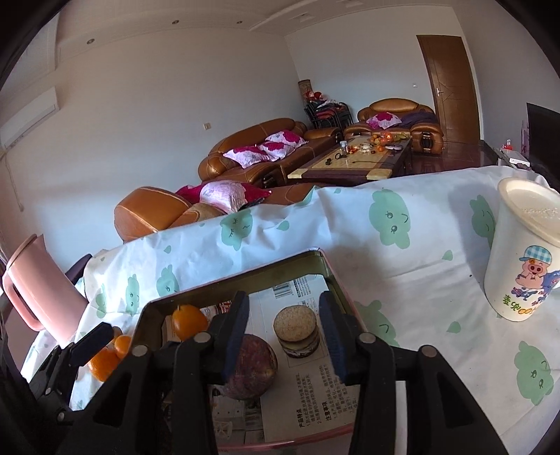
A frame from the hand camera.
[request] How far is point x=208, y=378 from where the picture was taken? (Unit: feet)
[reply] 0.2
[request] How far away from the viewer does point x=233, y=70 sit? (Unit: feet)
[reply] 8.1
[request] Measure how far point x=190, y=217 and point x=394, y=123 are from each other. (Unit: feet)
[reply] 10.0
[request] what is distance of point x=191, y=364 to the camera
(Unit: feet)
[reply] 0.2
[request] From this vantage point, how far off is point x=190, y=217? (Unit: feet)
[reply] 3.4
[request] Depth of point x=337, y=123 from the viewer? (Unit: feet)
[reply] 10.8
